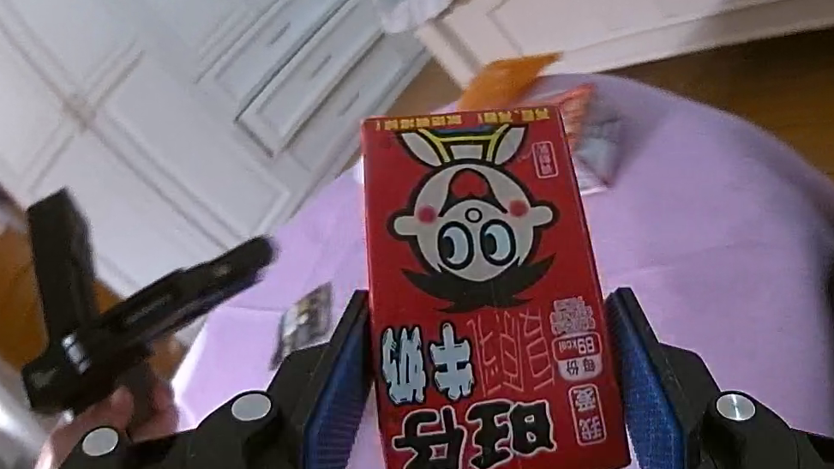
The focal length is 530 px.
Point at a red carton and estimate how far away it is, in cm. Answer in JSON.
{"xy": [494, 363], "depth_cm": 10.2}
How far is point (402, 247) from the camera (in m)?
0.111
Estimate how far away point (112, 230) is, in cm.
171.0
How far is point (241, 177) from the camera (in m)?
2.087
